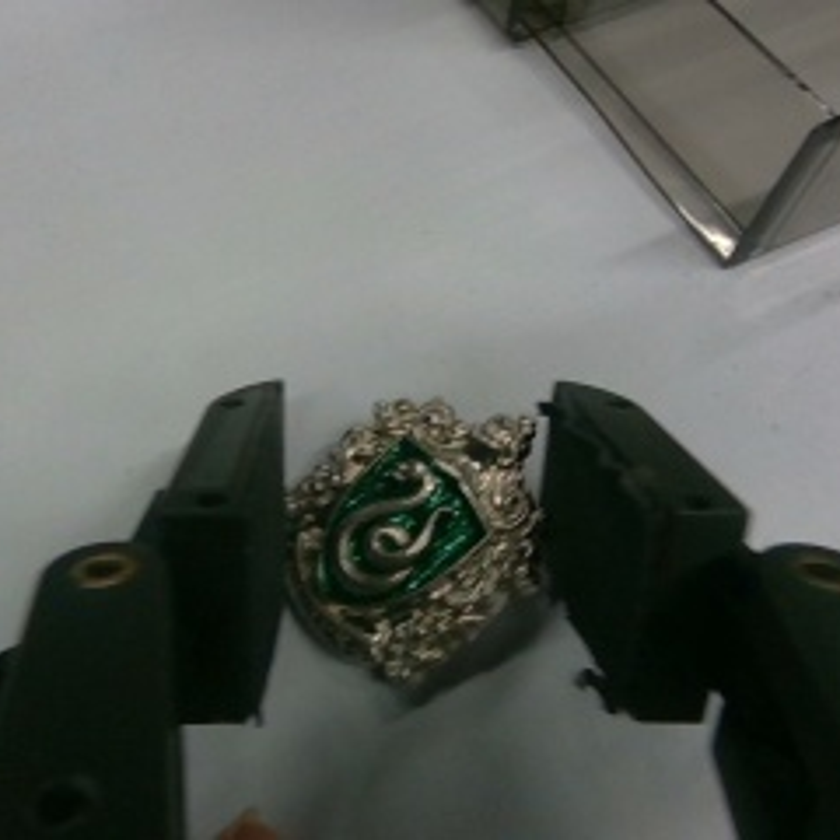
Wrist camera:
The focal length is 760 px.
How far from the camera would you say the green-and-silver crest badge located at (411, 512) is? Reply in plain English. -> I'd estimate 10.3 cm.
What's the minimum gripper opening that fits around the green-and-silver crest badge located at (411, 512)? Reply in plain English. -> Close to 3.2 cm.
